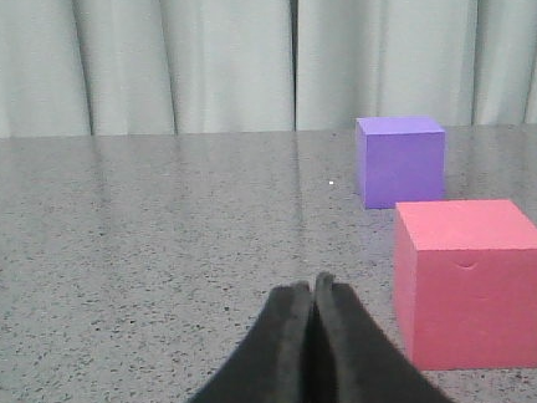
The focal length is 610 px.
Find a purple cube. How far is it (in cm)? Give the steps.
Pixel: (399, 149)
Opposite edges: (358, 162), (443, 162)
Size in the image = 443 - 358 = 85 px
Real size ≈ 6.4 cm
Distance from the camera = focal length * real size / size in the image = 610 * 6.4 / 85 = 45.9 cm
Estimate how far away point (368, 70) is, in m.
0.727
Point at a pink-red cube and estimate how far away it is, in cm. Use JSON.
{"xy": [474, 261], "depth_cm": 25.7}
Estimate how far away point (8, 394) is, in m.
0.267
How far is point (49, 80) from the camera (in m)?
0.675
